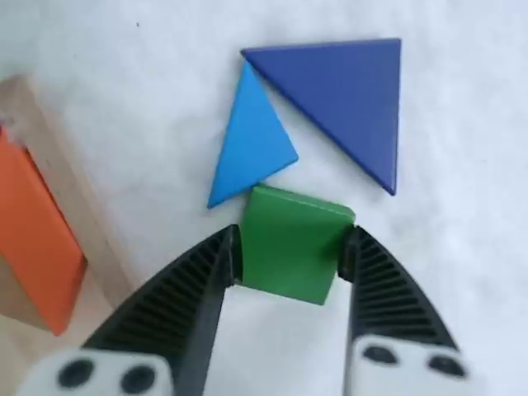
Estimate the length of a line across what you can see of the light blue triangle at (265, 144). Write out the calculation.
Real size ≈ 2.3 cm
Opposite edges: (225, 134), (295, 152)
Apparent size = √((295 − 225)² + (152 − 134)²) = 72 px
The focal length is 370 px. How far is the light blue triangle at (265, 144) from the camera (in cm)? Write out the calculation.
Depth = focal length × real size / apparent size = 370 × 2.3 / 72 = 11.8 cm
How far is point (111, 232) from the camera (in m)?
0.14
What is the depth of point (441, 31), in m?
0.11
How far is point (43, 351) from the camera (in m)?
0.15
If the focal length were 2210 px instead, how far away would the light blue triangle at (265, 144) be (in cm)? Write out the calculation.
Depth = focal length × real size / apparent size = 2210 × 2.3 / 72 = 70.6 cm
